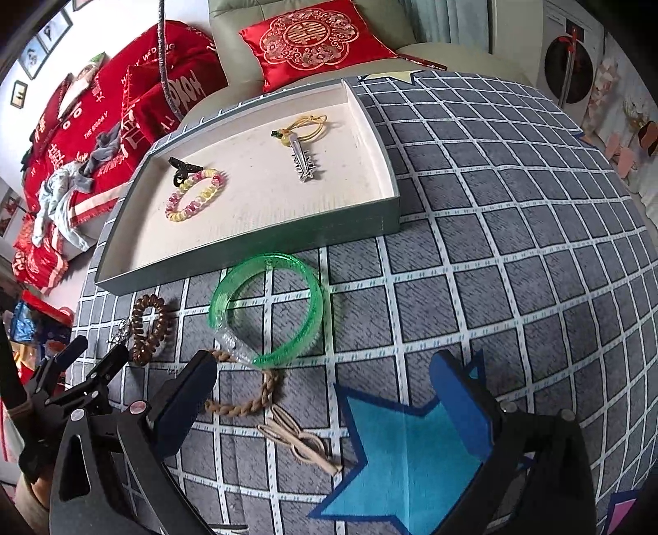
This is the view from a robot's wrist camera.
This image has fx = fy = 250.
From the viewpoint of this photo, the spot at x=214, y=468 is 0.122m away.
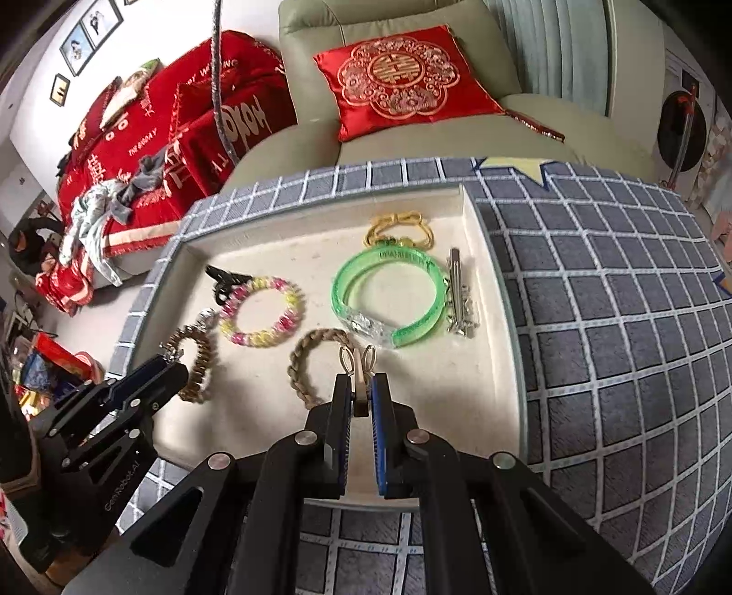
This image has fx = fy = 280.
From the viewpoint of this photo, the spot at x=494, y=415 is 0.136m away.
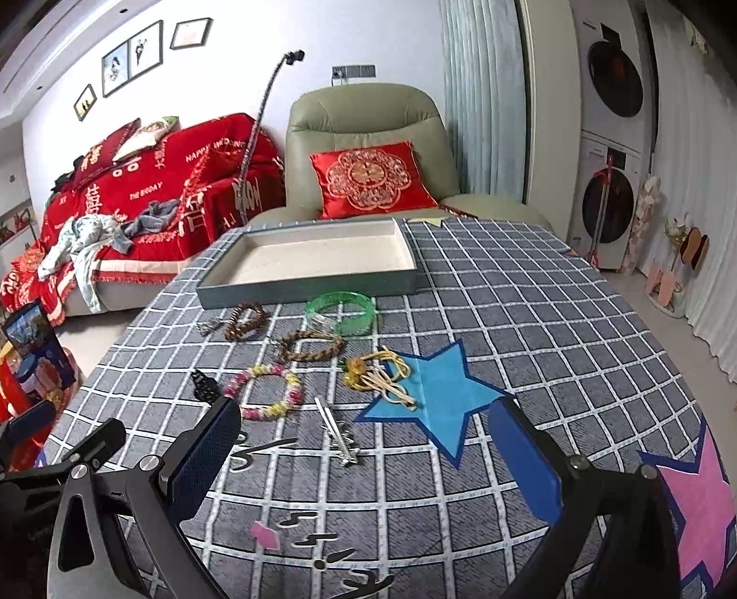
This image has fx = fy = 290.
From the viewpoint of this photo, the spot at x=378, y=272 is 0.341m away.
